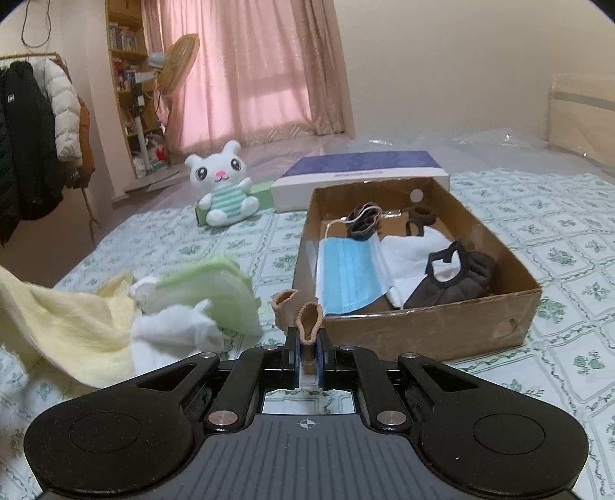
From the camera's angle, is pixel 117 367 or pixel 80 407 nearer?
pixel 80 407

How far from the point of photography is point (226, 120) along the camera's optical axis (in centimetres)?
194.0

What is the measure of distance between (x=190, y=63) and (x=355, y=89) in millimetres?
1046

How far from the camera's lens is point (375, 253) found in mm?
359

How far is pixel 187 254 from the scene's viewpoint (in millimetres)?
494

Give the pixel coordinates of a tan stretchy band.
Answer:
(308, 321)

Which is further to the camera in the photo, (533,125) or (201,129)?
(201,129)

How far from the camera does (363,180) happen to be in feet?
1.702

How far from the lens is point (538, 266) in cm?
29.4

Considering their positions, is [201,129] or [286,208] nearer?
[286,208]

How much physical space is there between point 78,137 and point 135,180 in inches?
34.55

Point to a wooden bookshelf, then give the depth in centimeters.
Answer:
(125,65), 147.8 centimeters

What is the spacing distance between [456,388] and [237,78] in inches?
89.87

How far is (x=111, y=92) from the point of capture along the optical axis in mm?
1311

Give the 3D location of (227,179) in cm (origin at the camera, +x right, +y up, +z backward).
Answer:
(-16.2, 17.8, -55.5)

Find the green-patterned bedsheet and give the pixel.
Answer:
(557,239)

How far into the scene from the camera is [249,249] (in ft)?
1.550

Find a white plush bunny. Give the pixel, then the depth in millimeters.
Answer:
[225,185], 557 millimeters

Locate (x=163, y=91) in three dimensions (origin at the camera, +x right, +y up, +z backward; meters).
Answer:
(-0.908, 1.105, -1.411)

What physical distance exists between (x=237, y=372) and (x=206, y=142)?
7.623 ft

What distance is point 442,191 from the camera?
1.352ft
